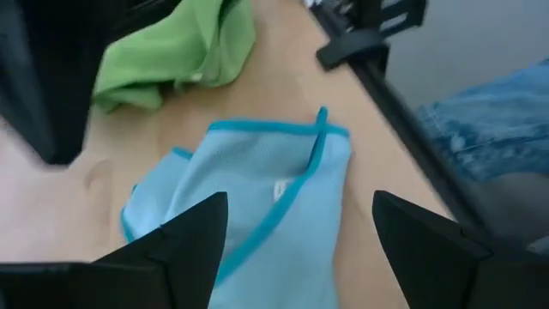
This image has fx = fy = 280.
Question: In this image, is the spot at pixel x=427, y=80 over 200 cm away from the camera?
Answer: no

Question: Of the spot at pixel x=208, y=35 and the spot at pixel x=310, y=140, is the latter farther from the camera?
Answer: no

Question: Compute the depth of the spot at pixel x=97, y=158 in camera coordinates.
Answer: 27.0 cm

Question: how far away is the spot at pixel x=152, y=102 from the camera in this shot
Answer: 26.9 cm

